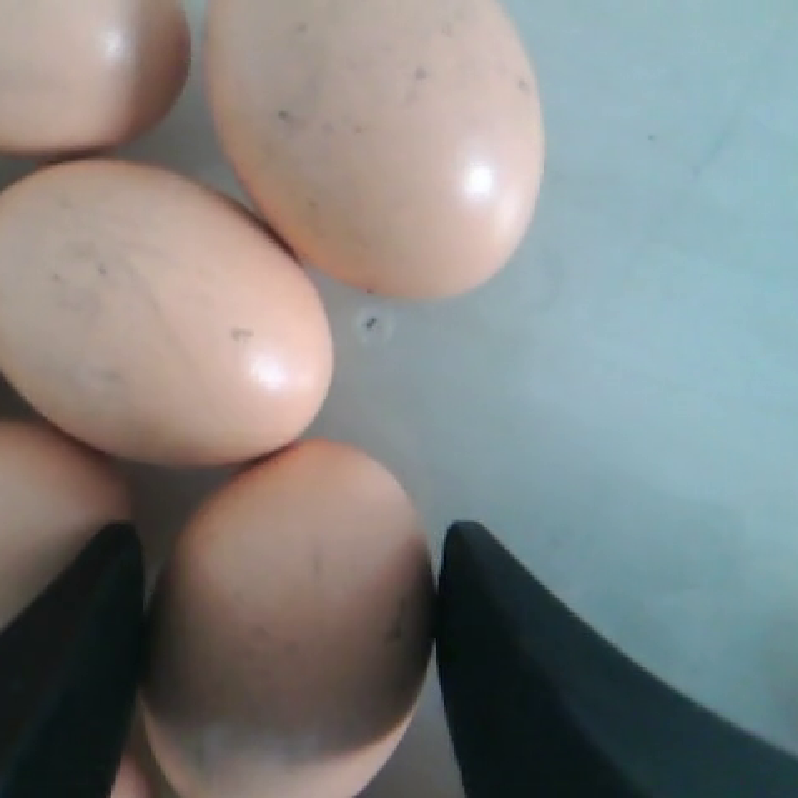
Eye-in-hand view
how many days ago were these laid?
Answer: i can't tell from a photo when they were laid.
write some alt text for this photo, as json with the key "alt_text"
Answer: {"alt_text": "brown eggs on a pale grey-blue surface, with one between two dark gripper fingers"}
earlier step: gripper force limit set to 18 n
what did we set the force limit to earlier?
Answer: the gripper force limit was set to 18 n.
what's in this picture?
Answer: several brown eggs with small dark specks sit on a pale grey-blue surface, and two black gripper fingers are on either side of one of them.
I'd like the distance from the camera to the gripped egg near x=293, y=630. Report lengths in m. Number only.
Answer: 0.098
